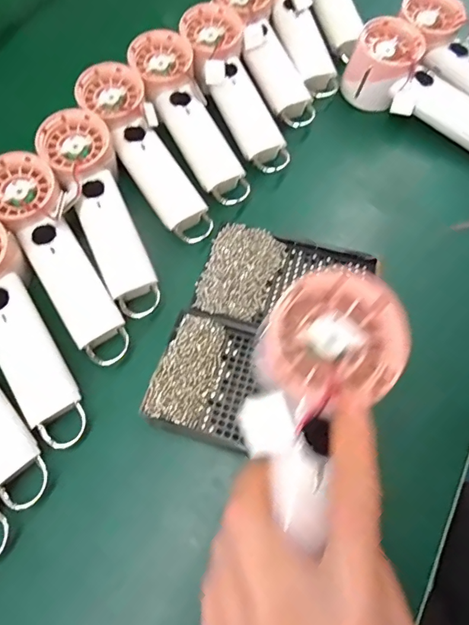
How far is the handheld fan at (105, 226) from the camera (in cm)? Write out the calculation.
Endpoints: (55, 112), (155, 309)
Physical size ≈ 18.7 cm
Size in pixels = √((155 - 55)² + (309 - 112)²) = 221 px
Focal length ≈ 450 px
Depth = focal length × physical size / size in pixels = 450 × 18.7 / 221 = 38.1 cm
